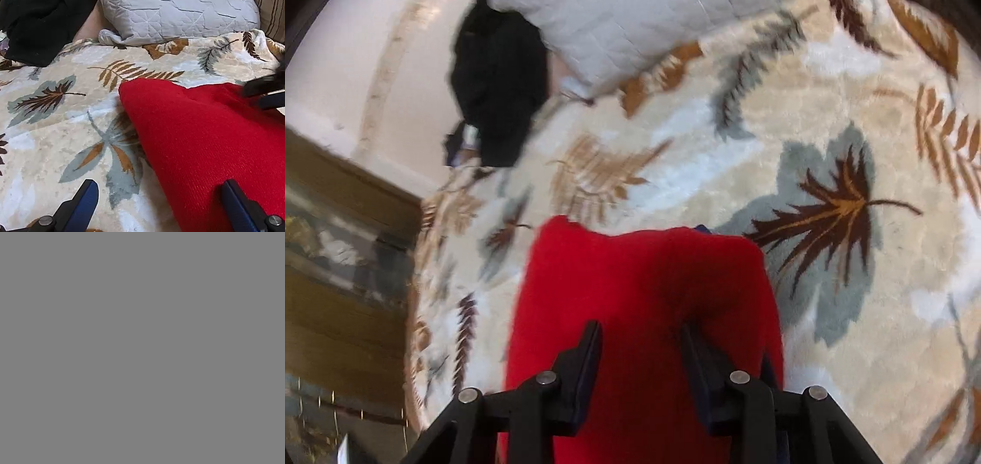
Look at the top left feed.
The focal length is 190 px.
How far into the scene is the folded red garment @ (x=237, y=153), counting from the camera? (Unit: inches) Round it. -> 5 inches.
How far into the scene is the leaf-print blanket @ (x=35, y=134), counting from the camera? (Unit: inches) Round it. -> 10 inches.
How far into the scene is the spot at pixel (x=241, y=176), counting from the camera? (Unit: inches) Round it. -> 5 inches.
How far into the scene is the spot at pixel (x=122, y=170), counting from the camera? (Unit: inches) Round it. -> 8 inches.
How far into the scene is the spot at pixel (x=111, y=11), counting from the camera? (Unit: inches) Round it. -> 18 inches.
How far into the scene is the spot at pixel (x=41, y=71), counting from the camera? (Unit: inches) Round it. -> 16 inches.
